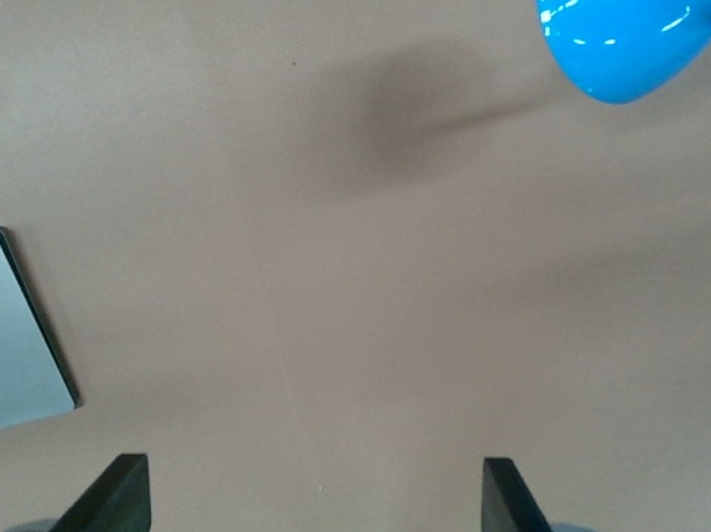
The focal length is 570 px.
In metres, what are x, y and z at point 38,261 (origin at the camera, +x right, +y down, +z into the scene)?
(-0.327, -0.005, 0.583)

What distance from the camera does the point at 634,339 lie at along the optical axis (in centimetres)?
60.9

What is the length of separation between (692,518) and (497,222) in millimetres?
443

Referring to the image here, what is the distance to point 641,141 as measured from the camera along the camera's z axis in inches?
21.78

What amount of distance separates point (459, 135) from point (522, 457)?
371 millimetres

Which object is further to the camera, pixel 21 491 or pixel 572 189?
pixel 21 491

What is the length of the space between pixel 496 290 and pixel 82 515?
1.700ft

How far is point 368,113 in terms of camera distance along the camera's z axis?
54.5 cm

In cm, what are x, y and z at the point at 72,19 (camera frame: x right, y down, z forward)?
(-26.2, -22.8, 52.2)

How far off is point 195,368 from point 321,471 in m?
0.186

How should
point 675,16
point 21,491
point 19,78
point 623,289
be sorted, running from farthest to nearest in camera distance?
point 21,491
point 623,289
point 19,78
point 675,16

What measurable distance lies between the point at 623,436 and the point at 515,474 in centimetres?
58.8

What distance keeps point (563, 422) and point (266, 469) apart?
0.342 m

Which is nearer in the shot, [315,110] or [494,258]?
[315,110]

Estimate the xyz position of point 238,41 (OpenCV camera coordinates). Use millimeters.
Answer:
(-109, -210, 527)

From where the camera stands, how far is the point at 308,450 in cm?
64.4

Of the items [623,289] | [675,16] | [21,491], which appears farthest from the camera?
[21,491]

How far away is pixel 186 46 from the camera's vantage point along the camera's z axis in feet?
1.732

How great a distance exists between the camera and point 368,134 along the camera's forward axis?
1.807 ft

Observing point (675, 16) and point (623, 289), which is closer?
point (675, 16)

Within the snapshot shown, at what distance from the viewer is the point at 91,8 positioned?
0.519 meters

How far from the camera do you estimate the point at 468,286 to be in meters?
0.592

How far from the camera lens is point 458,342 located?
23.98 inches
